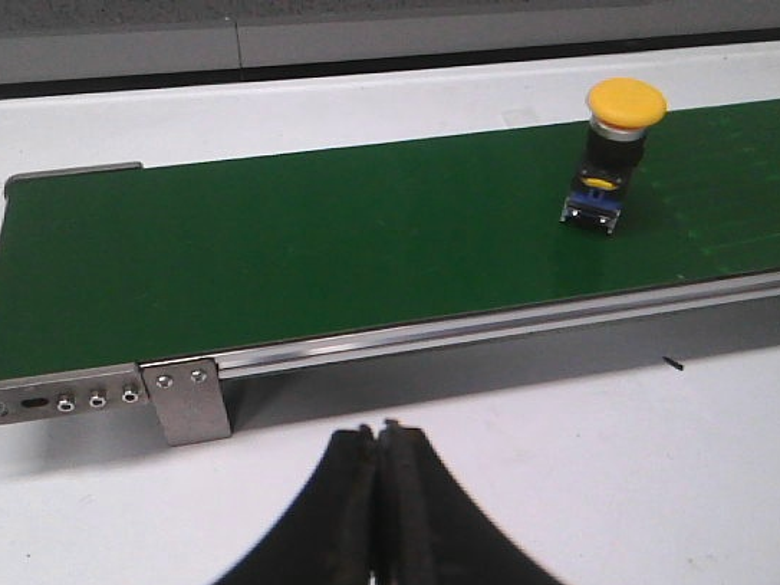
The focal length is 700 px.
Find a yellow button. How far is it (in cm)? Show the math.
Location: (622, 101)
Endpoints: (588, 103), (667, 103)
Size in pixels = 667 - 588 = 79 px
True size ~ 3.7 cm
Distance = focal length * true size / size in pixels = 700 * 3.7 / 79 = 32.8 cm
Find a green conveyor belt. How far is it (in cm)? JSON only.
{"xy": [226, 255], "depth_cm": 37.9}
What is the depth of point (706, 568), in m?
0.34
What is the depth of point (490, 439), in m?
0.39
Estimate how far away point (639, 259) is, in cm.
38.0
